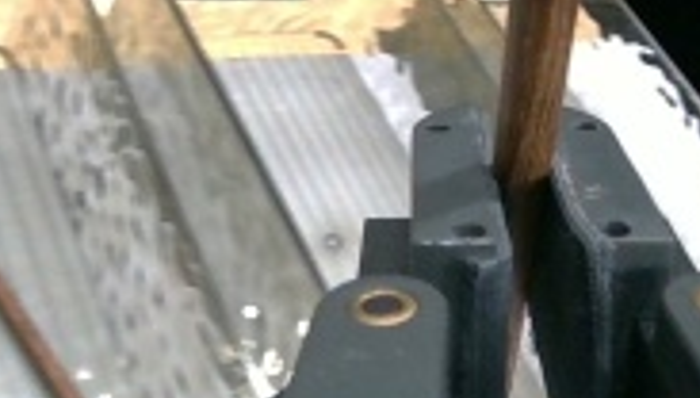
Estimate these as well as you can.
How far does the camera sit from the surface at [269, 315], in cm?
30.8cm
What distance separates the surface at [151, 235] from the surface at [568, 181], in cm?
22.1cm
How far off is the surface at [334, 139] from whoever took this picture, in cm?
43.5cm
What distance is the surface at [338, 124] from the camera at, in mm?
444mm
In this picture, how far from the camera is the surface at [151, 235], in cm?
29.0cm
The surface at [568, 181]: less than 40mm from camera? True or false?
false
